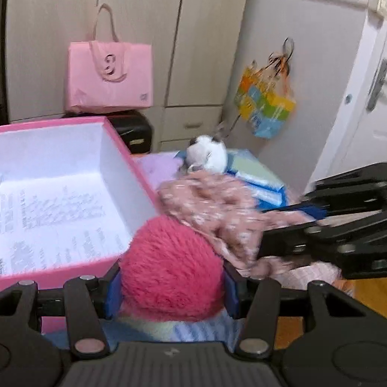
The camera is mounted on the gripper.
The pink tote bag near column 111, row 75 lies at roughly 920 millimetres from the camera.
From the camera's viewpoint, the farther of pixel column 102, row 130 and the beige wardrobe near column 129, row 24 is the beige wardrobe near column 129, row 24.
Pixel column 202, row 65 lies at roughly 1222 millimetres from the camera.
